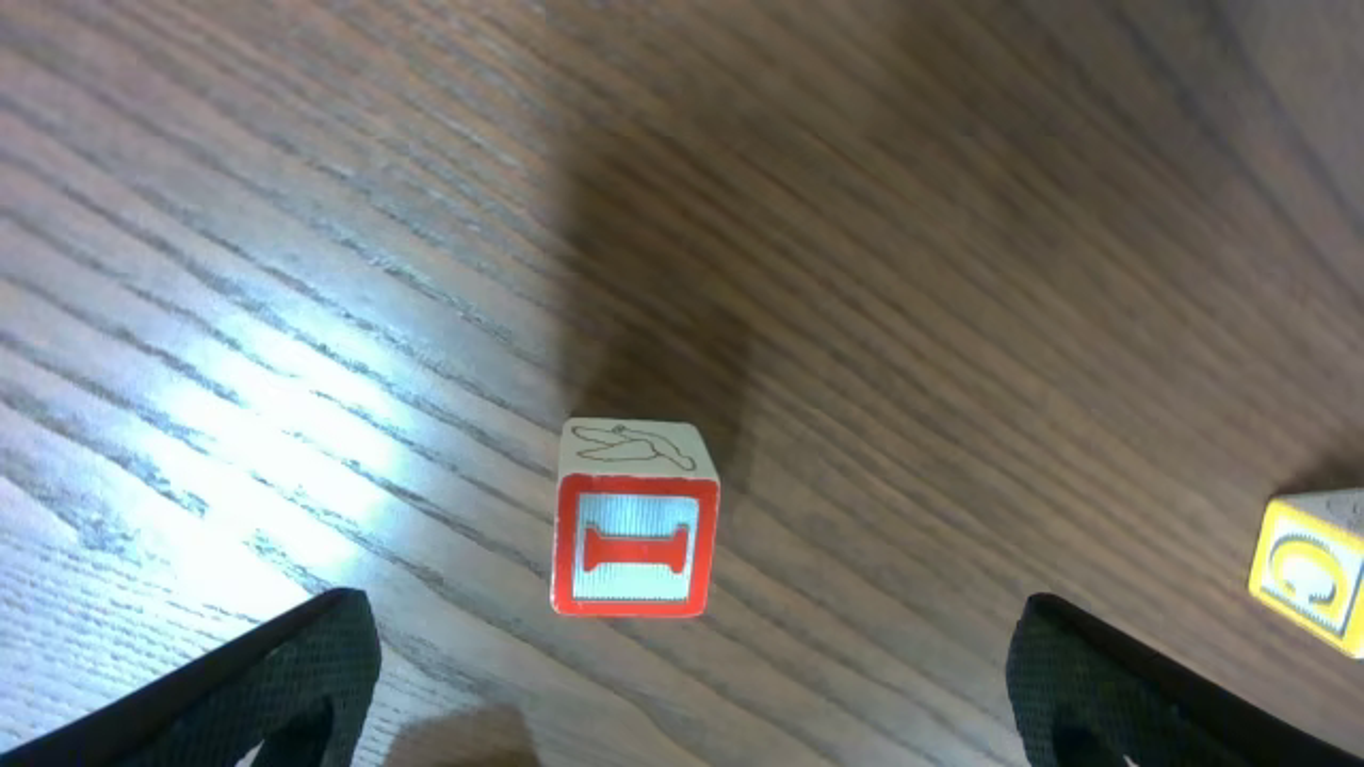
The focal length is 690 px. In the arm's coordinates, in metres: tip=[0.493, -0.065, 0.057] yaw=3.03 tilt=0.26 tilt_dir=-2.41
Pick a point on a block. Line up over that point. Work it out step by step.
Block: pixel (636, 518)
Going straight down, the gripper lands at: (650, 518)
Offset right in the picture: about -0.003 m
Offset up in the picture: about 0.001 m
Picture right, in the arm's axes = (cos(yaw), sin(yaw)) = (cos(3.03), sin(3.03)) = (-0.994, 0.111)
Picture up, in the arm's axes = (-sin(yaw), cos(yaw)) = (-0.111, -0.994)
Move = offset right * picture right + offset up * picture up = -0.003 * (-0.994, 0.111) + 0.001 * (-0.111, -0.994) = (0.003, -0.001) m
New position = tip + move = (0.493, -0.065) + (0.003, -0.001) = (0.496, -0.066) m
Distance to move = sqrt(0.003^2 + (-0.001)^2) = 0.003 m
Lined up before the move (within 0.02 m)? 0.003 < 0.02, so yes
